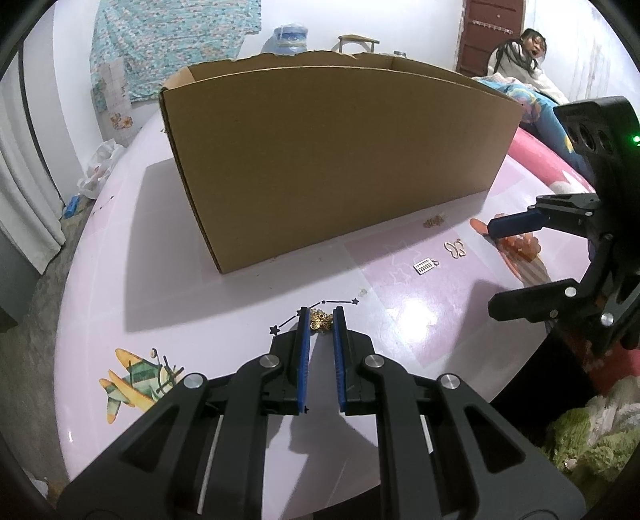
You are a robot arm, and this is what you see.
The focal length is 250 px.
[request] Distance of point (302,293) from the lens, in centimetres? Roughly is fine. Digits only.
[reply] 14
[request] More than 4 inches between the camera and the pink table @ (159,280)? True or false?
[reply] true
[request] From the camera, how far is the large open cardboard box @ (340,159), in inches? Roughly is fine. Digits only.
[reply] 5
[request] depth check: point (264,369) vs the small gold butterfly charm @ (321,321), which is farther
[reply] small gold butterfly charm @ (321,321)
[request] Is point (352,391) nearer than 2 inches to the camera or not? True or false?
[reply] false
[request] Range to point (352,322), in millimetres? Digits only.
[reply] 130
